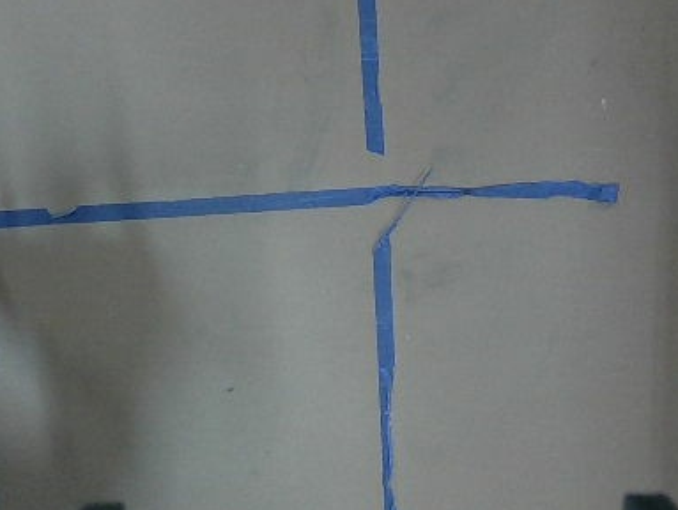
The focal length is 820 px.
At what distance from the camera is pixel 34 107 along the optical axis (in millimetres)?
450

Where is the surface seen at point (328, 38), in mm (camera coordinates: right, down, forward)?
(-6, -119, 449)

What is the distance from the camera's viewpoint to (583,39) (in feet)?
1.485

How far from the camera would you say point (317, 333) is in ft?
1.555

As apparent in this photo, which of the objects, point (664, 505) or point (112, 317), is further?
point (112, 317)

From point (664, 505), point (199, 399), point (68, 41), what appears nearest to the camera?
point (664, 505)

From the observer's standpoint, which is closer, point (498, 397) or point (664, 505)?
point (664, 505)

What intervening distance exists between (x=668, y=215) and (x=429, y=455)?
0.634ft

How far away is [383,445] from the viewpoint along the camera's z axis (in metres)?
0.485

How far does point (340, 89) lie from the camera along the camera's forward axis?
453 millimetres

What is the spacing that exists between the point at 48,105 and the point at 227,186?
0.359ft

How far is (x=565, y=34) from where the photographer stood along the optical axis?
452mm

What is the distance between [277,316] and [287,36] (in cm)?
15.7

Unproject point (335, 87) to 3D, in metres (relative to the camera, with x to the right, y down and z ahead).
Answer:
(-0.002, -0.093, 0.453)

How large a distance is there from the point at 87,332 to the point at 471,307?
22.1 cm

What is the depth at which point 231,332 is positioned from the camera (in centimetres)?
47.3

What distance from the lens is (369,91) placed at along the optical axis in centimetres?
45.4

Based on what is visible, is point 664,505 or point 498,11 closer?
point 664,505

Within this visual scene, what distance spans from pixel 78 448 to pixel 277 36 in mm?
264

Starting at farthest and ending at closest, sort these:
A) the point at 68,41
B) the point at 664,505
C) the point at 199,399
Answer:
the point at 199,399, the point at 68,41, the point at 664,505

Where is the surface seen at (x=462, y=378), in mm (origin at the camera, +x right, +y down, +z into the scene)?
(71, 71, 480)

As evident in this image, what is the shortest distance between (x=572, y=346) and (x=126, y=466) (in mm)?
268

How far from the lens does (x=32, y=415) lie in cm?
47.7
